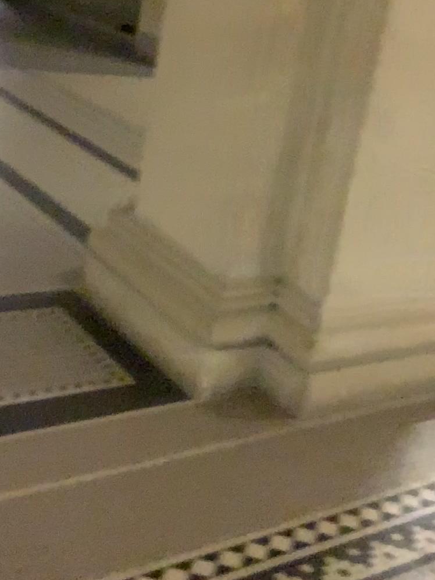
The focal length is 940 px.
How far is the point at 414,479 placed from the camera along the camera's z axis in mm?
2241

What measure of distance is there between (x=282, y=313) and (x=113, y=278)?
0.55 meters

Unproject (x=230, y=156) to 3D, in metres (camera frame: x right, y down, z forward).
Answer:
(0.03, -0.34, 2.41)

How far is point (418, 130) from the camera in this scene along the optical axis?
2.42 m

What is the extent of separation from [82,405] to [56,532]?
502 mm

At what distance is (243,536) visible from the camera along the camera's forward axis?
1941 millimetres

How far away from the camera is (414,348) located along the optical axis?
2626 millimetres

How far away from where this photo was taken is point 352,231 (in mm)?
2434

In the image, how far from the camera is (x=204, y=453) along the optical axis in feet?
7.25

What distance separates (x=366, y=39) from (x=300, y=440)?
993mm

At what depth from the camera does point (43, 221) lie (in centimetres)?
354

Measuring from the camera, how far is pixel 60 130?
486 cm

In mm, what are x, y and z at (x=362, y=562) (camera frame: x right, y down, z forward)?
(288, 537, 1921)

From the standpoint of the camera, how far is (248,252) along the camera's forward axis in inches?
98.1

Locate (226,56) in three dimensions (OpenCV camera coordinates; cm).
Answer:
(2, -60, 237)
